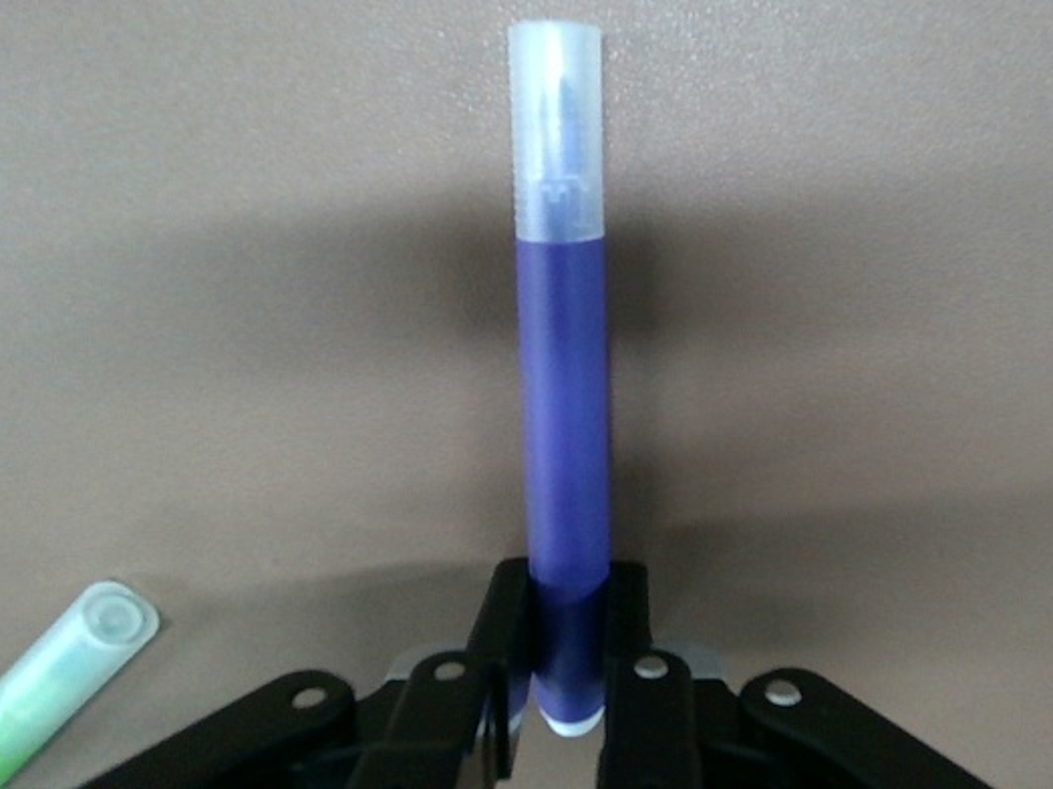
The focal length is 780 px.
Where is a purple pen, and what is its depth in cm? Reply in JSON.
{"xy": [562, 427], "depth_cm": 13.2}
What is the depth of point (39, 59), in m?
0.133
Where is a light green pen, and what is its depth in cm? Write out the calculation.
Location: (59, 689)
Endpoints: (21, 657), (76, 713)
Size in the image = sqrt((76 - 21)^2 + (713 - 657)^2) = 78 px
Physical size ≈ 1.5 cm
Distance = focal length * physical size / size in the image = 780 * 1.5 / 78 = 15.0 cm
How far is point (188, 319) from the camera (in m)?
0.144
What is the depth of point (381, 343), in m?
0.145
